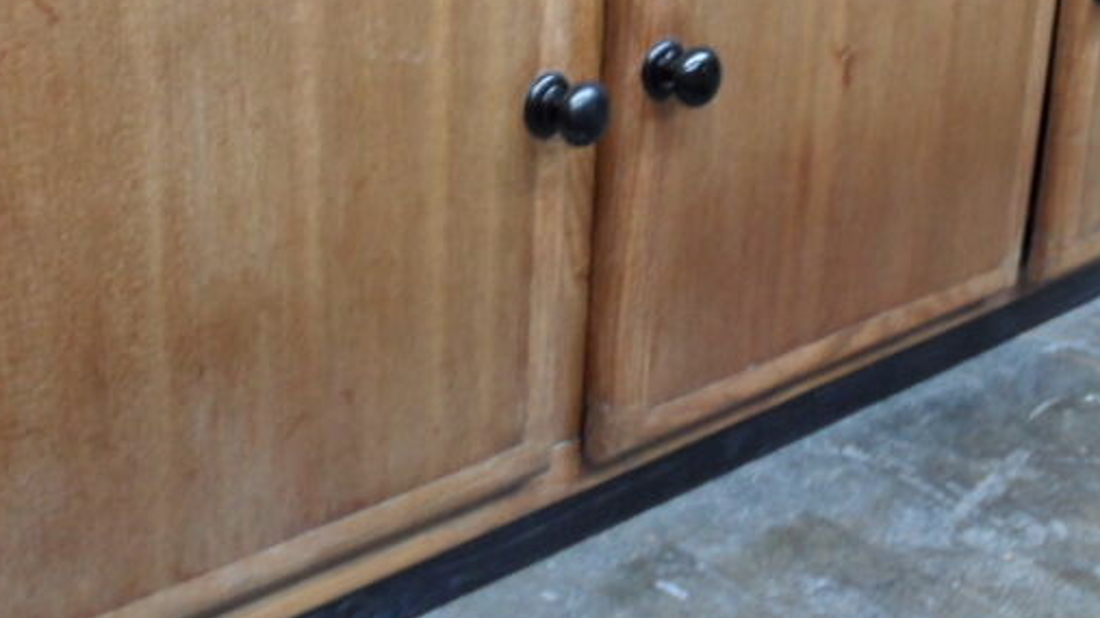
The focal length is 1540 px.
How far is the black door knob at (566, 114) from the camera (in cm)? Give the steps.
Opposite edges: (522, 110), (610, 110)
Real size ≈ 5.6 cm
Size in the image = 610 - 522 = 88 px
Distance from the camera = focal length · real size / size in the image = 1540 · 5.6 / 88 = 98.0 cm
